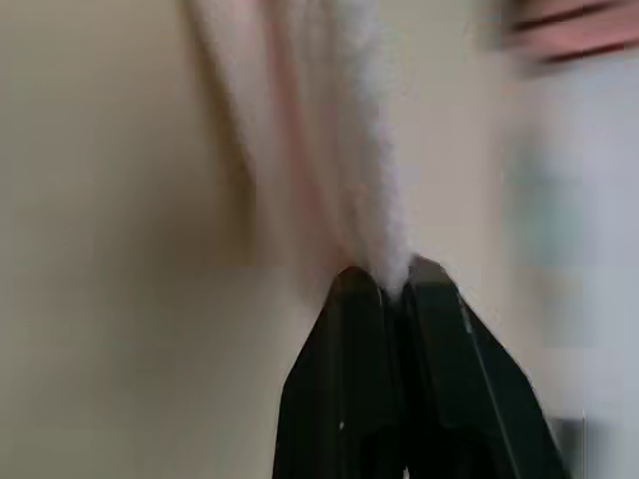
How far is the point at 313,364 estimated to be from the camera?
66 millimetres

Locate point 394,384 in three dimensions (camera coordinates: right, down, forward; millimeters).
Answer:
(10, 18, 63)

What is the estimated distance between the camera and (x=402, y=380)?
6.7cm

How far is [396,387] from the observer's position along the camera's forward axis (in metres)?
0.063

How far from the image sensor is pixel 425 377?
0.062m

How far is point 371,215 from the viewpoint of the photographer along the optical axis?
0.075m

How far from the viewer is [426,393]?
6.2 centimetres

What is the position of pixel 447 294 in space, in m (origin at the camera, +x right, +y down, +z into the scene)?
(0.018, 0.008, 0.070)

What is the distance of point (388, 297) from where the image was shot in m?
0.074

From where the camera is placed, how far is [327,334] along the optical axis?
68 mm

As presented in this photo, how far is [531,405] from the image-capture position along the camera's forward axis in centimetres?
6.0
